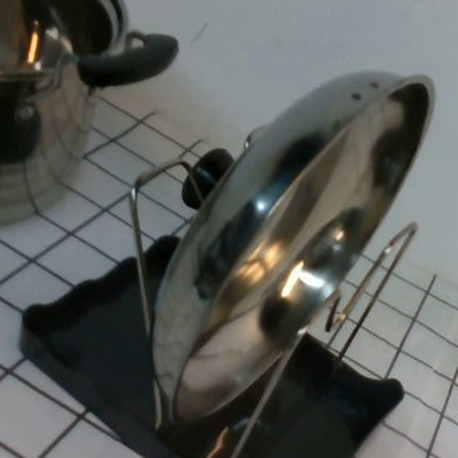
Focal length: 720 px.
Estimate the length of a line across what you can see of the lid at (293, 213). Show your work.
Physical size ≈ 18.3 cm
Edge pixels: (161, 390), (396, 76)
Apparent size = √((396 - 161)² + (390 - 76)²) = 392 px
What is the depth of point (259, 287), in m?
0.423
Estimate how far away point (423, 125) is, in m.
0.408
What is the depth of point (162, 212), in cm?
57.9
